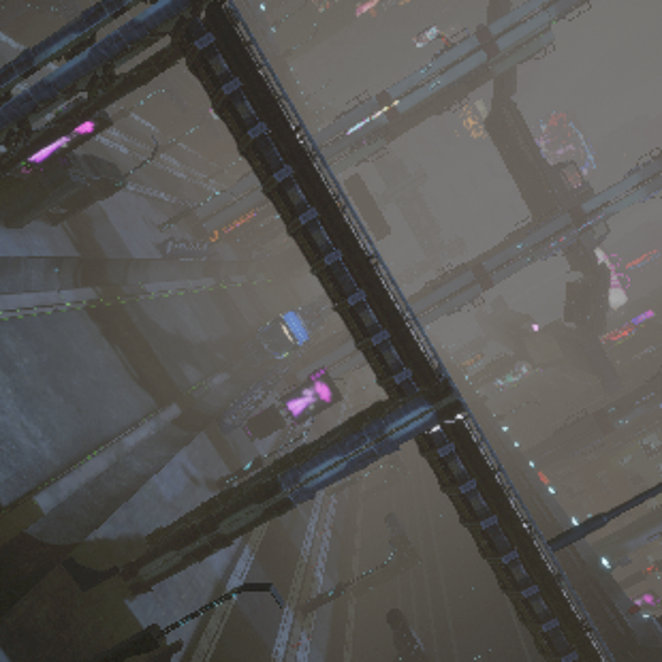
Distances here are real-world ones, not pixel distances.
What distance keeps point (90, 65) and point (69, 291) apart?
1339cm

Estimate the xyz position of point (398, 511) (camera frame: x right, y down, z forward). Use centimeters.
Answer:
(540, 1441, 5242)

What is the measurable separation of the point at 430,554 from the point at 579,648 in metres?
21.7

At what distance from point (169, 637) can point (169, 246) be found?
29.8m

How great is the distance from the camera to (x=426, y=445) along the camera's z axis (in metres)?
20.6

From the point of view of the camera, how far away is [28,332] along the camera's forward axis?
2767 cm

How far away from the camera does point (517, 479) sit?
46832 millimetres

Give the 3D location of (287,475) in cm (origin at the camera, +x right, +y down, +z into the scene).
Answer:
(-128, 450, 2070)

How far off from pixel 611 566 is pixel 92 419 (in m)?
25.9

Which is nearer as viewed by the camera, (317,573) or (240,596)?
(240,596)

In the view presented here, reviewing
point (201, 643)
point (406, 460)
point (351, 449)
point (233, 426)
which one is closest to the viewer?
point (351, 449)

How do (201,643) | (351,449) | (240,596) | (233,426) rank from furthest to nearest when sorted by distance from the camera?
(233,426)
(240,596)
(201,643)
(351,449)

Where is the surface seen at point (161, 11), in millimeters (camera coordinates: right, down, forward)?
(-4489, -8480, 19790)

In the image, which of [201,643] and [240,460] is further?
[240,460]

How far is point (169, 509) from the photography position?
2699 cm

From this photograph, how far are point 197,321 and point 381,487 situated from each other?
891 inches

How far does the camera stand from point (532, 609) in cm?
2079

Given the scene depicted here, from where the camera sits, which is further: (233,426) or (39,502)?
(233,426)

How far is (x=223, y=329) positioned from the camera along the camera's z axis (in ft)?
177

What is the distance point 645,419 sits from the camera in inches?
2756

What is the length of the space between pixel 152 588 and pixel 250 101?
15.0 m

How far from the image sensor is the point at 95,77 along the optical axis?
20995 millimetres

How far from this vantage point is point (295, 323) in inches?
2048
